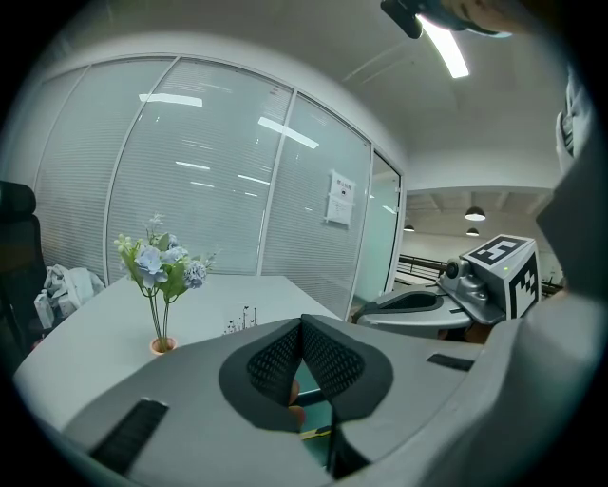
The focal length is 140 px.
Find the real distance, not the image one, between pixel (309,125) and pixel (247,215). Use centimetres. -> 99.3 centimeters
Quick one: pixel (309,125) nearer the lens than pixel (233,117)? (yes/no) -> no
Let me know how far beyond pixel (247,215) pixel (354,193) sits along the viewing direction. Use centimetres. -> 52.3 centimeters
